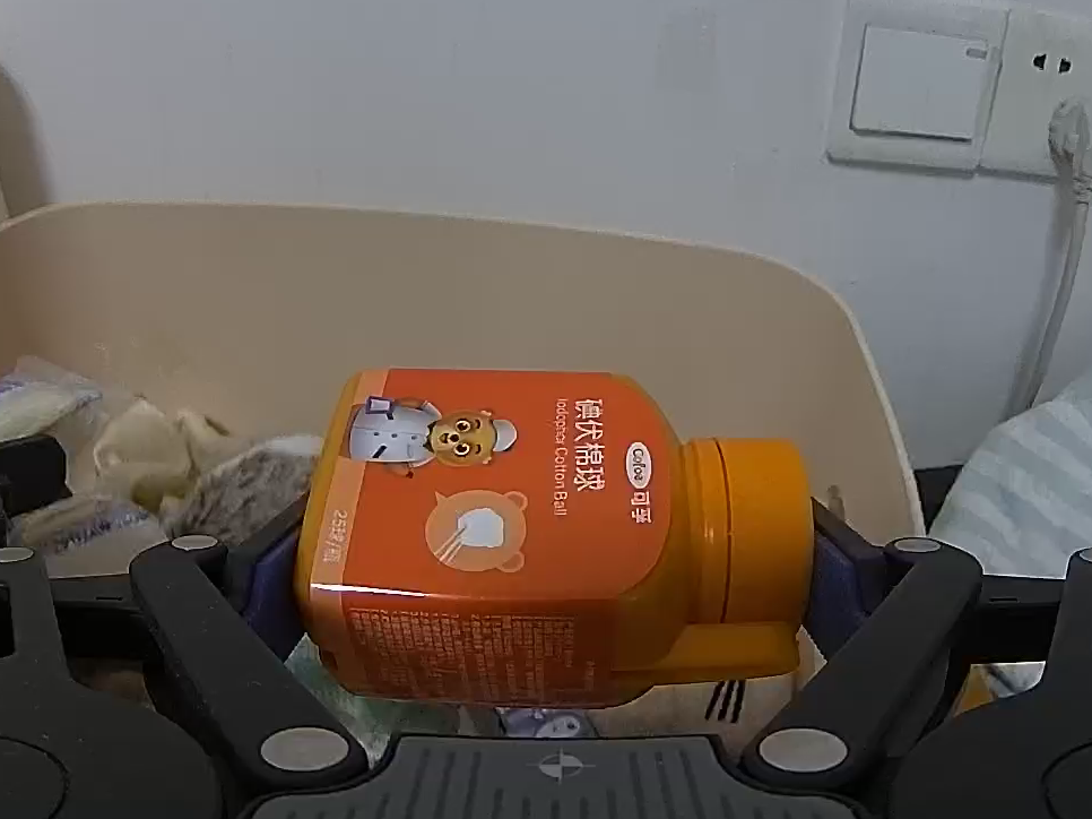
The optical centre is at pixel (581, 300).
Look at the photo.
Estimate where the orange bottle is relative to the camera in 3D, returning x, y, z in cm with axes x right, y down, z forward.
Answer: (-0.6, 2.9, 10.8)
